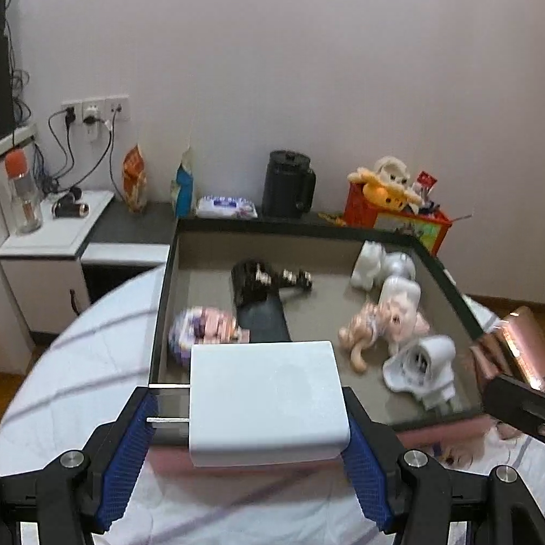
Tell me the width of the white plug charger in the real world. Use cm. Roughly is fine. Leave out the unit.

5

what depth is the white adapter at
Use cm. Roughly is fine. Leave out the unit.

24

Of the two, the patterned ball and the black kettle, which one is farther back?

black kettle

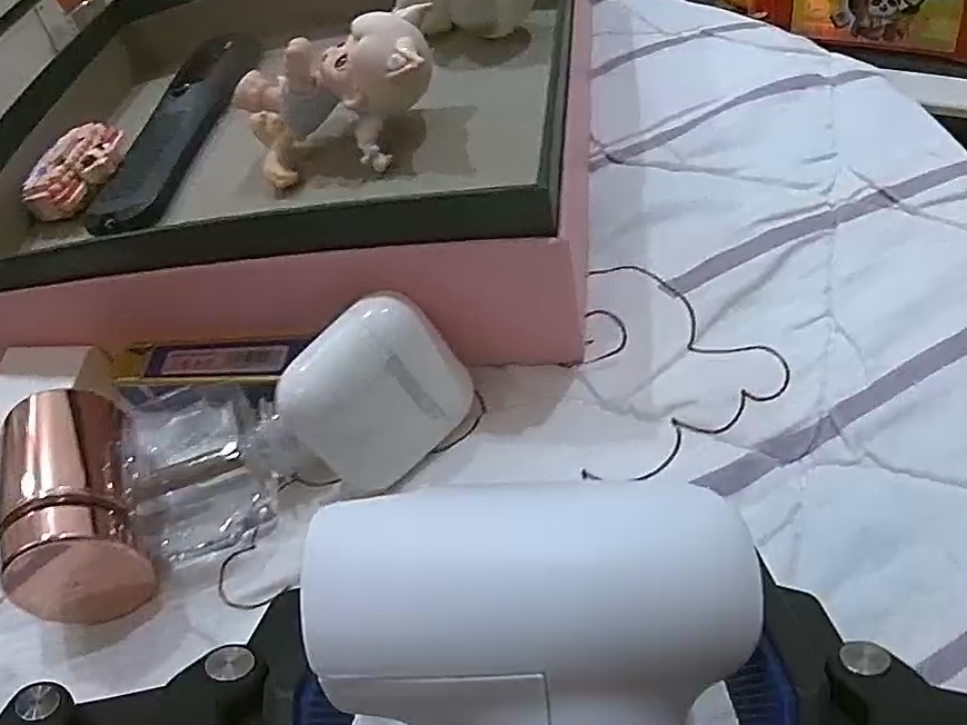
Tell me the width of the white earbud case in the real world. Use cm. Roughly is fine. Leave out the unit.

4

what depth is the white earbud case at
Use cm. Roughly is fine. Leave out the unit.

16

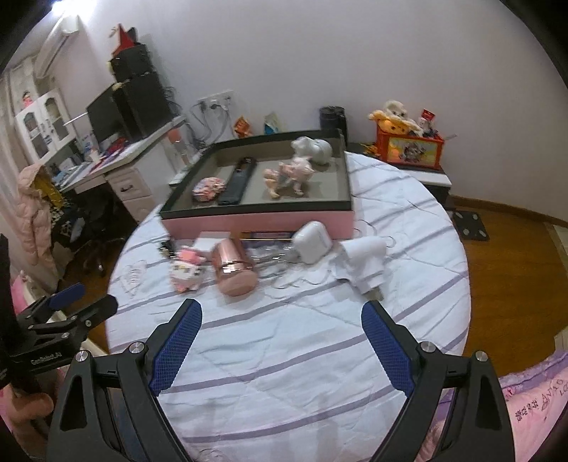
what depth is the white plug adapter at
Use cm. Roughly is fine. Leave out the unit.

20

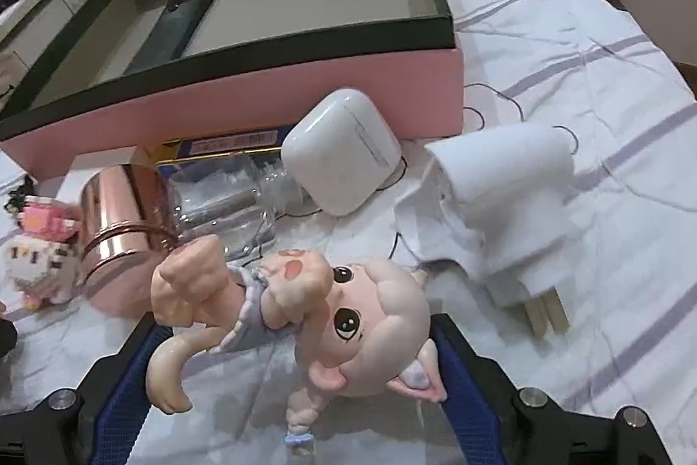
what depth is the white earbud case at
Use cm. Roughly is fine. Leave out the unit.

14

